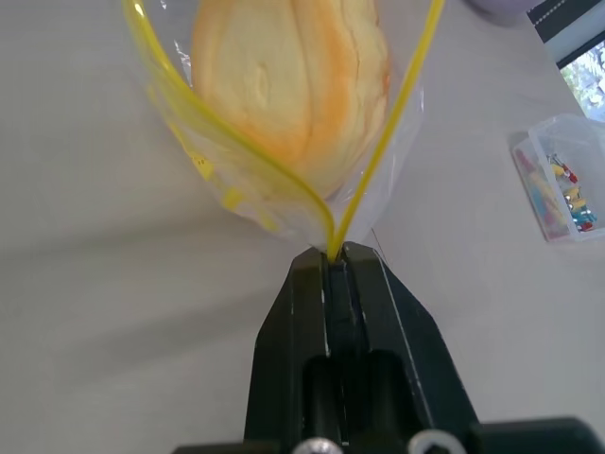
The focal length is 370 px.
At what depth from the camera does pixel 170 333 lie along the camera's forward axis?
0.436ft

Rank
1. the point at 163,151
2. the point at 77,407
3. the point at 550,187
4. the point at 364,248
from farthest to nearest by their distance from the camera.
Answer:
the point at 550,187
the point at 163,151
the point at 77,407
the point at 364,248

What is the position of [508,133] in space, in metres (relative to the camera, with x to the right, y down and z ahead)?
(0.175, -0.077, 0.308)

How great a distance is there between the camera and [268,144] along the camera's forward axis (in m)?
0.110

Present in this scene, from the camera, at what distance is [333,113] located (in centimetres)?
11.1

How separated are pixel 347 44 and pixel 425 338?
0.087m

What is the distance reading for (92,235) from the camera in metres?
0.132

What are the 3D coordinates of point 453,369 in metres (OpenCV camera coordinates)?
(0.025, 0.023, 0.061)

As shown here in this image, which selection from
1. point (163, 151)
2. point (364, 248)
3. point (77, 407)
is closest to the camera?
point (364, 248)

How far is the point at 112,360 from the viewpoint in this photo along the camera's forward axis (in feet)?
0.400

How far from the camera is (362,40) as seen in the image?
0.112 meters

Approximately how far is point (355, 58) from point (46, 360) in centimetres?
13.2

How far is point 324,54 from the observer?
111mm

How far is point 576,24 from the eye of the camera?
52.0cm

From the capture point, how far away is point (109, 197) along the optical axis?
13.9cm

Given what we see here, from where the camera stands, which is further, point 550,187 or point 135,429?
point 550,187

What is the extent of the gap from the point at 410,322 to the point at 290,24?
93 millimetres

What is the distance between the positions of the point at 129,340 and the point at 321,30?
0.118 m

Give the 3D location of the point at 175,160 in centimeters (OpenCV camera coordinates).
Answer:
(-5.1, -2.8, 15.5)

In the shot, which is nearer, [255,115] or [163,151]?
[255,115]

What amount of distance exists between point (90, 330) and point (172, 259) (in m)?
0.036

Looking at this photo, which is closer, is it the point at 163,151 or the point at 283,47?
the point at 283,47

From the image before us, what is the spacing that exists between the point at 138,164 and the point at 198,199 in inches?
1.05
